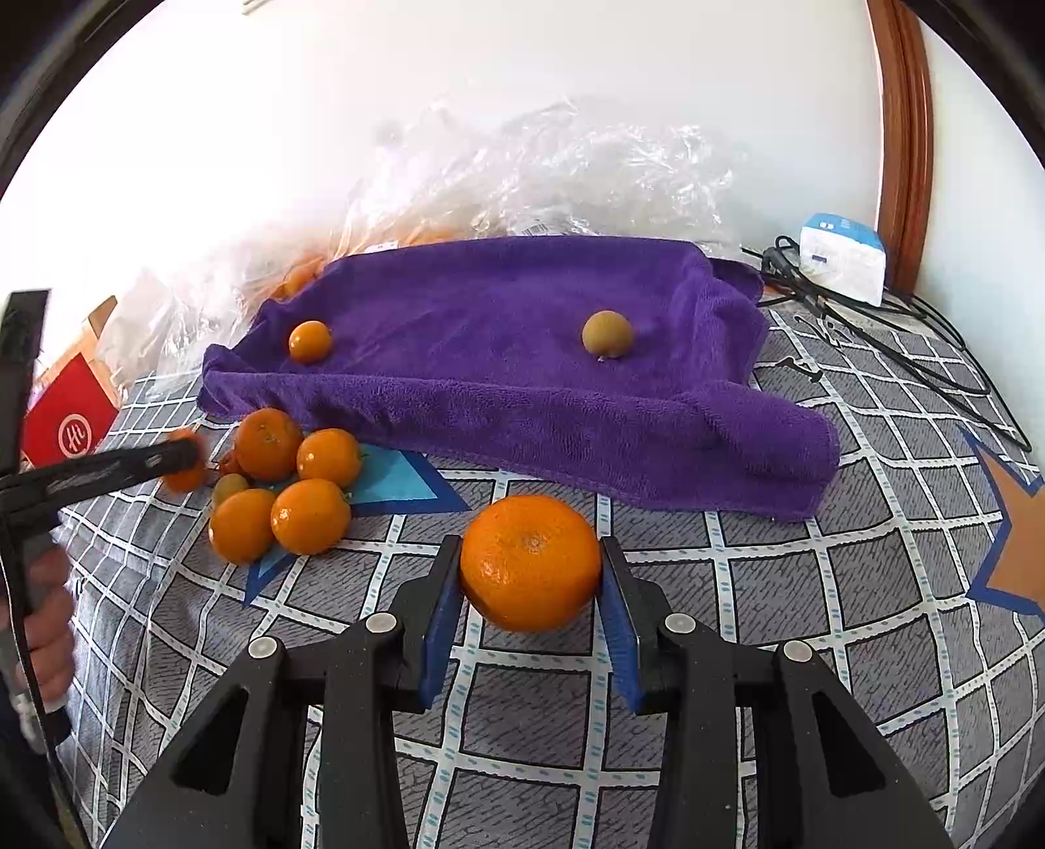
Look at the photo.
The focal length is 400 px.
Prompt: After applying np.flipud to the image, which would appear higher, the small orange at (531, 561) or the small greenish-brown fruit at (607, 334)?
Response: The small orange.

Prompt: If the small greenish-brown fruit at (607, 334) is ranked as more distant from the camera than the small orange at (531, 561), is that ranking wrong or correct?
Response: Correct.

